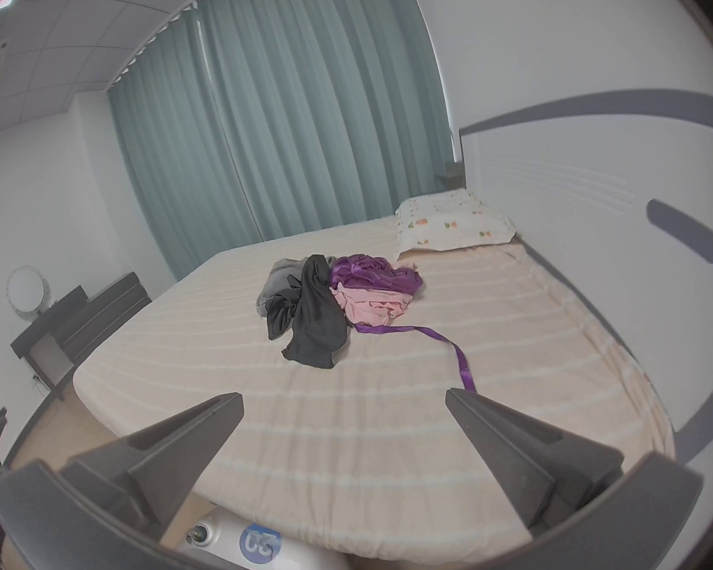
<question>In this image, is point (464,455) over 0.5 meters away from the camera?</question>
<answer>No</answer>
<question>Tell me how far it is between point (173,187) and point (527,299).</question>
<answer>2.835 meters</answer>
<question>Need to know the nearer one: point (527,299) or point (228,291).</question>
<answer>Point (527,299)</answer>
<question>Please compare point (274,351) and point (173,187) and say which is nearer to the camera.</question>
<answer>Point (274,351)</answer>
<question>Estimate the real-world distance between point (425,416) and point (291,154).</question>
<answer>1.820 meters</answer>
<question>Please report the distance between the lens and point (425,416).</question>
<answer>0.315 meters</answer>
